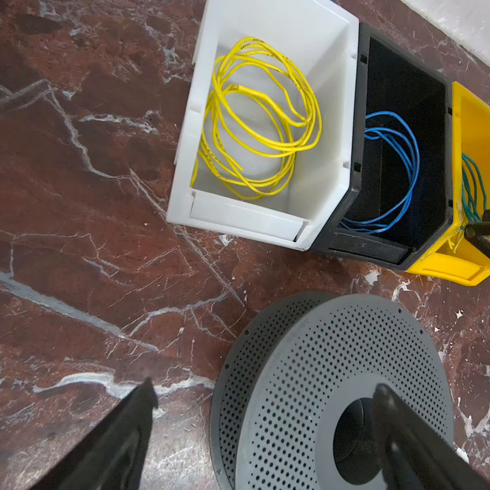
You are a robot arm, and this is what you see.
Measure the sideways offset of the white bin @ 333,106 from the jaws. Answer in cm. right by 6.3
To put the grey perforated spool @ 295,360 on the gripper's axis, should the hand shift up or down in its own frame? down
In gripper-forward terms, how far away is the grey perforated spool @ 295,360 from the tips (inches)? 2.8
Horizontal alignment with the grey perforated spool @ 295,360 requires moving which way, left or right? right
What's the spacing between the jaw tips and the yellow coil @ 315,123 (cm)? 21.4
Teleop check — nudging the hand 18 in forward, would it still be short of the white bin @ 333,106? no
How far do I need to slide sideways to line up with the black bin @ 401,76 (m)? right by 0.141
